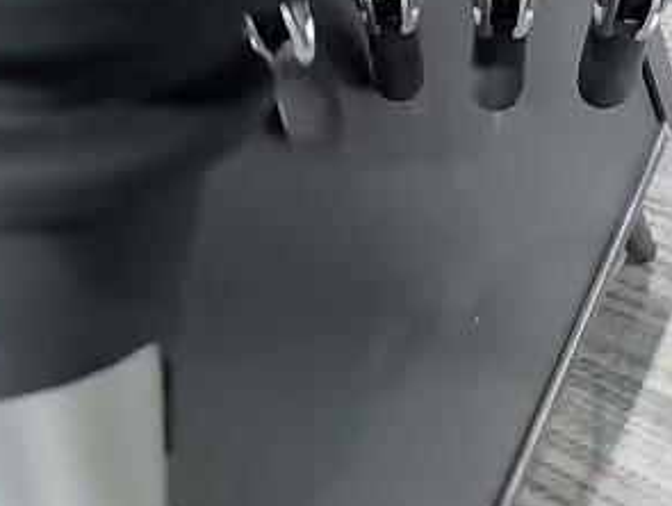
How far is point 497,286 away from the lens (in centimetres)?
28.8

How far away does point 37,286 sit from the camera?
0.058 meters

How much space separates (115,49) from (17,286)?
1.9 cm

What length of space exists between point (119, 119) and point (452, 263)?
20.2cm

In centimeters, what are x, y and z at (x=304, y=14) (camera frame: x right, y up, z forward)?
(-0.6, 4.8, 14.7)

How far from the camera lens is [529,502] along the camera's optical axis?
0.628m

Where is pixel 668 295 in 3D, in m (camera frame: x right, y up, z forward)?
(0.297, -0.037, 0.612)

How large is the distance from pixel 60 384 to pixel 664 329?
0.628m

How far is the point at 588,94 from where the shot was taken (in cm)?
16.0

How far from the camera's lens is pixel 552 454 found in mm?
629

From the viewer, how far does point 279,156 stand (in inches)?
6.65

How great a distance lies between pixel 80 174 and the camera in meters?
0.055

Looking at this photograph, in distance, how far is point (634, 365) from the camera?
61.1 cm

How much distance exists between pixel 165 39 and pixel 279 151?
0.373 feet

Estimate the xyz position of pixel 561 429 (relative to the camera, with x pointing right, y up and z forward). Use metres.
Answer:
(0.204, -0.161, 0.631)

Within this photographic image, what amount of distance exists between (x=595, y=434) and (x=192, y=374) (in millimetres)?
530

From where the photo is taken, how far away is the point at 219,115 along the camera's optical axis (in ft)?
0.204
